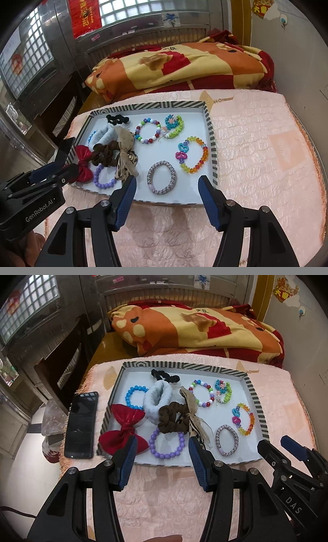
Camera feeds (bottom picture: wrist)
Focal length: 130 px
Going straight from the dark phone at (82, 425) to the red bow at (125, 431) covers 10.9 cm.
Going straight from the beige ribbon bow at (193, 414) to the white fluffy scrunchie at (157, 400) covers 6.9 cm.
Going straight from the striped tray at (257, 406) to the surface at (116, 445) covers 30.8 cm.
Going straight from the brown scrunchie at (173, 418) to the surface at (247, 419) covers 18.4 cm.
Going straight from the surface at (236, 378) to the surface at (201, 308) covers 32.6 cm.
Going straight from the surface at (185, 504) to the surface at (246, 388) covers 30.6 cm.
